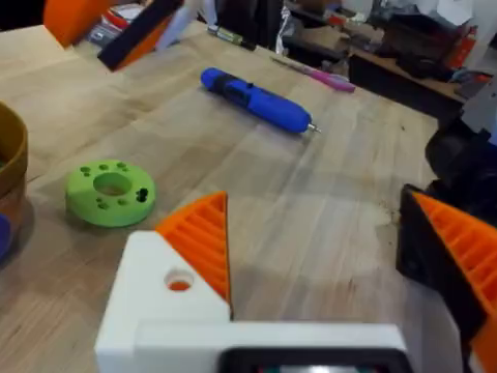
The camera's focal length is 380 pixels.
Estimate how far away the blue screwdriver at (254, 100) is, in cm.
65.9
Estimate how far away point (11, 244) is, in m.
0.323
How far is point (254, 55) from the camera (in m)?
0.890
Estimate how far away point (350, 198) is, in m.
0.521
